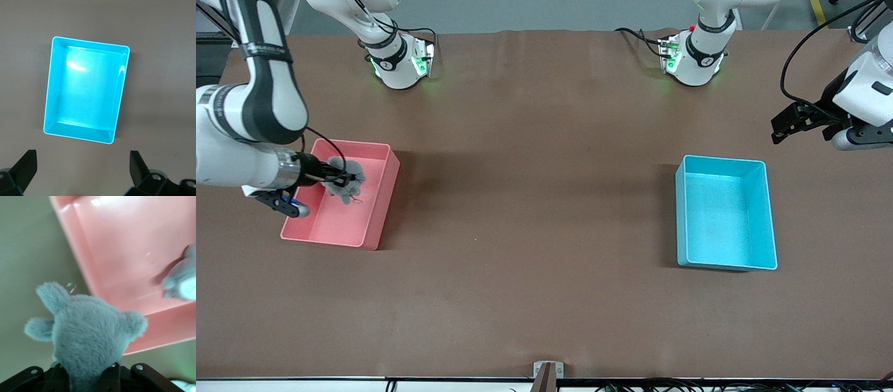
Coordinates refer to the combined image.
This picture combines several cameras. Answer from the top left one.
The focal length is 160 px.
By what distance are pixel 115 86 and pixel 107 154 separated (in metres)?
0.278

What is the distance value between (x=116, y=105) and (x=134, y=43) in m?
0.233

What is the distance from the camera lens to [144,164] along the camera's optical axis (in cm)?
12.5

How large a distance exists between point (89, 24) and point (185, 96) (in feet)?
1.466

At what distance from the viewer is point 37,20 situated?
0.569 m

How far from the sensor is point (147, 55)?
583 mm

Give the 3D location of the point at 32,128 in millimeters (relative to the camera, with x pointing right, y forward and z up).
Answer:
(-268, 632, -125)

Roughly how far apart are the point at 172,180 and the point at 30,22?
833 mm

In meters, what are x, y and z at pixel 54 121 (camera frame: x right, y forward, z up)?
(-0.170, 0.612, -0.090)

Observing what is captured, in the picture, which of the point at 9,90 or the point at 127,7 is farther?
the point at 9,90

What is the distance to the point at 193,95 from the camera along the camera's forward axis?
60.2 centimetres

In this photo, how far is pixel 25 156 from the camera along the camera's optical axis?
13.1 centimetres

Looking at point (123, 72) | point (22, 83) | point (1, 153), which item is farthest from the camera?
point (1, 153)

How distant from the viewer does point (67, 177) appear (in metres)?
0.662

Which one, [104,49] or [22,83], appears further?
[22,83]

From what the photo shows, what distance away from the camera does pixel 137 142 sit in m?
0.634

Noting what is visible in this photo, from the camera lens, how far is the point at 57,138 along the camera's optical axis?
636mm
